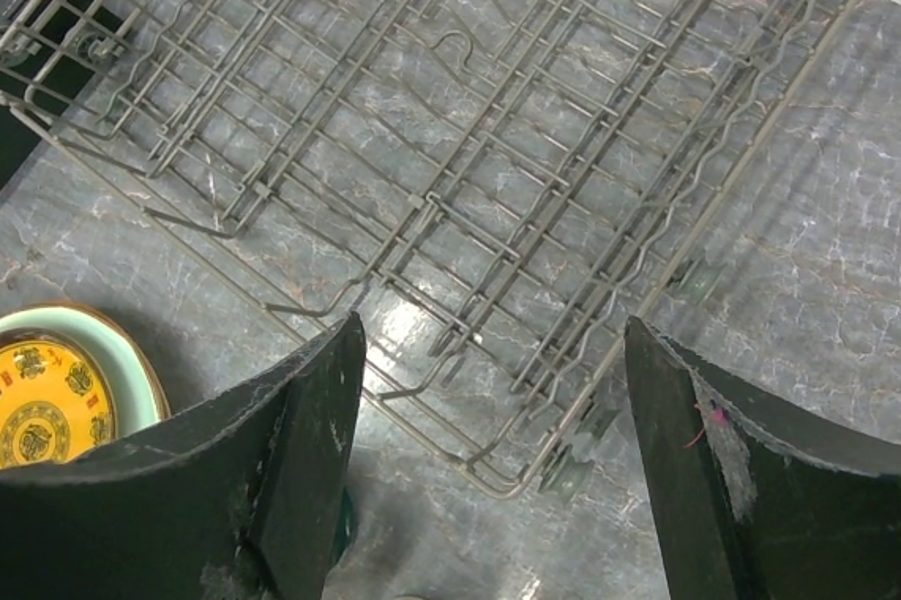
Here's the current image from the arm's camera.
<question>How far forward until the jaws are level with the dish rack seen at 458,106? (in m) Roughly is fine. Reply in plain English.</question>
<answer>The remaining forward travel before the fingers are even with the dish rack seen at 458,106 is 0.29 meters.</answer>
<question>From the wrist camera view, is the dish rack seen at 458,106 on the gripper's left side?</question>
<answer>yes</answer>
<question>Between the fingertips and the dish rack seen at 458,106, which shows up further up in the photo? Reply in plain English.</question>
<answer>In the photo, the dish rack seen at 458,106 appears further up.</answer>
